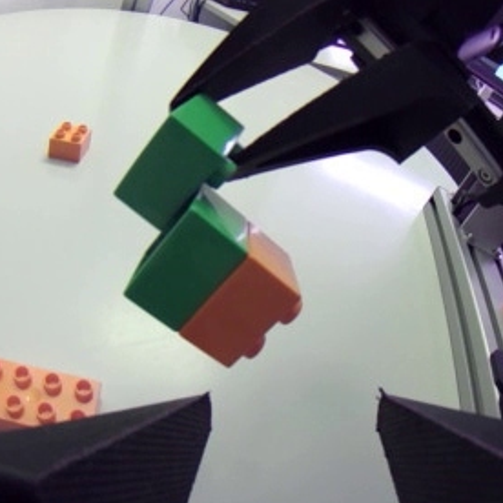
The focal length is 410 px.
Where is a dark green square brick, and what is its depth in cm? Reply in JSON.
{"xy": [195, 254], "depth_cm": 10.2}
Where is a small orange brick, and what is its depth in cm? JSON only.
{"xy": [70, 135], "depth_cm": 30.2}
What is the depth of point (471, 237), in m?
0.404
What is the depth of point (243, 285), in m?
0.108
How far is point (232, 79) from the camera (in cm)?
12.7
